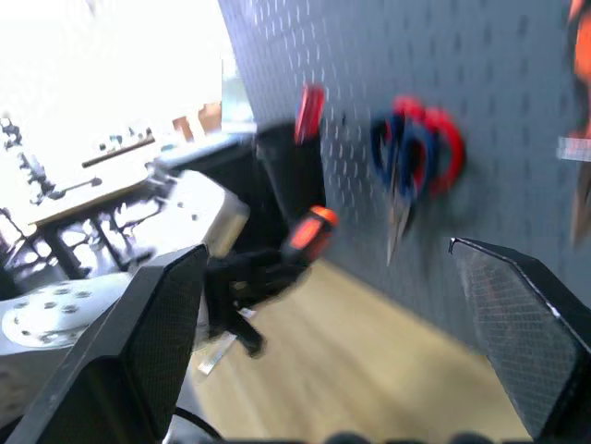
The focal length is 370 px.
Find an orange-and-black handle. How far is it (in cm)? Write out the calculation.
Position in the image: (307, 240)
Edge pixels: (291, 264), (328, 209)
Size in the image = sqrt((328 - 291)^2 + (264 - 209)^2) = 66 px
Actual size: about 5.5 cm
Distance from the camera = focal length * actual size / size in the image = 370 * 5.5 / 66 = 30.8 cm
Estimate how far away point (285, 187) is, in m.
0.44
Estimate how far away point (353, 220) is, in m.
0.50
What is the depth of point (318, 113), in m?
0.41
